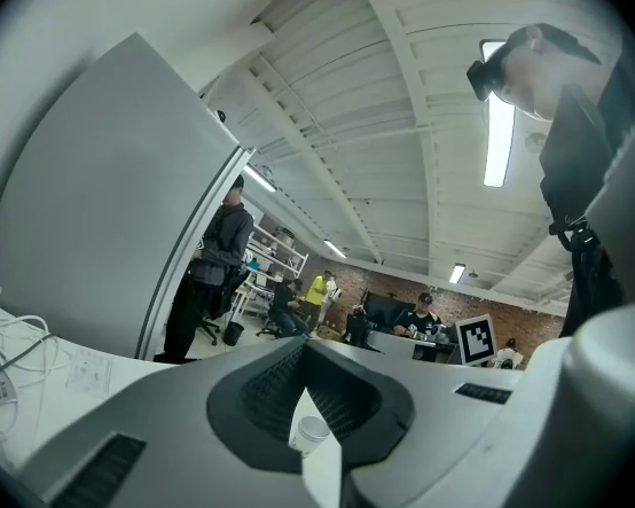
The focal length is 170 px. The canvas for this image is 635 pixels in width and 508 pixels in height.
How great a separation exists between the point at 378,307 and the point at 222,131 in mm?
4694

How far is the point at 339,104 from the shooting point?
1.492 m

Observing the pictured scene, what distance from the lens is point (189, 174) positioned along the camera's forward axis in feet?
1.314

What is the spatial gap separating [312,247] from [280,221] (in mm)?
1141

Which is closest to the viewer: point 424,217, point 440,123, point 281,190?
point 440,123

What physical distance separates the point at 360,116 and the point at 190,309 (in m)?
2.377

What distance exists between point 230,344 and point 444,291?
5005mm

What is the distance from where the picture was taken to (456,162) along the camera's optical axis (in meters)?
1.520

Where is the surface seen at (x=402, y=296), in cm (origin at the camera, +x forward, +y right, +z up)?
(434.9, 228.6, -113.9)

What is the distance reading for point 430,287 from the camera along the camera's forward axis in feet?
13.881

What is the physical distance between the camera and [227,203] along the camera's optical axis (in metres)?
1.174

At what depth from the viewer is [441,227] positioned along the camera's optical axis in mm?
2707

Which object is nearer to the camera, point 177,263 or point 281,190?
point 177,263

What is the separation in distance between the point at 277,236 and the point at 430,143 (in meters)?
3.511

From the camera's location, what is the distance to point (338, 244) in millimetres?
4669

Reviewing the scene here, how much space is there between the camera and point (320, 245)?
4890 millimetres

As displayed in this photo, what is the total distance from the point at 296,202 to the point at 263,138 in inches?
73.39

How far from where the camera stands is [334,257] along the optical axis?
5037mm

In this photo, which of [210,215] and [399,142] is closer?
[210,215]

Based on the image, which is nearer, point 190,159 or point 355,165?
point 190,159

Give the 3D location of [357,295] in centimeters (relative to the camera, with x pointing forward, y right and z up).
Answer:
(474.7, 111.1, -115.9)

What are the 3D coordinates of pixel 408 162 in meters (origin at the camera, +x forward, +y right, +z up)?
(1.861, 1.139, 1.123)

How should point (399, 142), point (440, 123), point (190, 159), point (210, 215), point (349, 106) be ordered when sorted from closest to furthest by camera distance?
point (190, 159) < point (210, 215) < point (440, 123) < point (349, 106) < point (399, 142)
